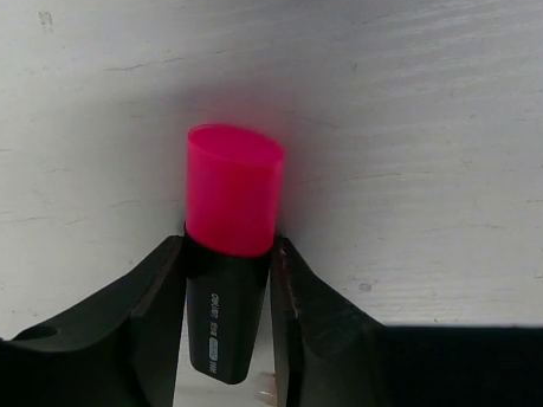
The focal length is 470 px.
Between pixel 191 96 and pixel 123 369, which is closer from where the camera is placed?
pixel 123 369

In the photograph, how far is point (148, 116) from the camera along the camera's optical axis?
4.91 inches

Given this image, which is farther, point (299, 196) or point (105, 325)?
point (299, 196)

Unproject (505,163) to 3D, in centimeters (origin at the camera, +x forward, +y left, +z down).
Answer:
(12.7, -6.3, -1.1)

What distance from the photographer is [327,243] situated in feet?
0.489

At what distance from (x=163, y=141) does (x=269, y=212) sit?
0.036 m

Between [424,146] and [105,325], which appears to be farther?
[424,146]

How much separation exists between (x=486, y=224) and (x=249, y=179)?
0.243 ft

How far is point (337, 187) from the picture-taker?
135 mm

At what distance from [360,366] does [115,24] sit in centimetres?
10.2

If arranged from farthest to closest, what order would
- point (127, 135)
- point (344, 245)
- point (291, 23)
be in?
point (344, 245), point (127, 135), point (291, 23)

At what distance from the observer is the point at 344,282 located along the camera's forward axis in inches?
6.28

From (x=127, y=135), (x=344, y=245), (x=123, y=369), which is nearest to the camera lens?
(x=123, y=369)

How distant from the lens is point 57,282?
17.1 centimetres

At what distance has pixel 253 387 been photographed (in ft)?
0.670

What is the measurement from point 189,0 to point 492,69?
73 mm

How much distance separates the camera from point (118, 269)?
0.164 metres

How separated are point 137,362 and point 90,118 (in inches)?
3.04

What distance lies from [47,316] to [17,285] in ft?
0.063

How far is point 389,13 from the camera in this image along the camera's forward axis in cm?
10.5

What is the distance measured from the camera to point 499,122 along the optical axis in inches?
4.70

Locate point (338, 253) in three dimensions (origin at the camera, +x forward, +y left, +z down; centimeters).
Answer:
(15.2, -2.2, 1.6)

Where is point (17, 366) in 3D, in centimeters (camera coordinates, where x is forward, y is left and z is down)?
(4.2, 2.3, 1.5)
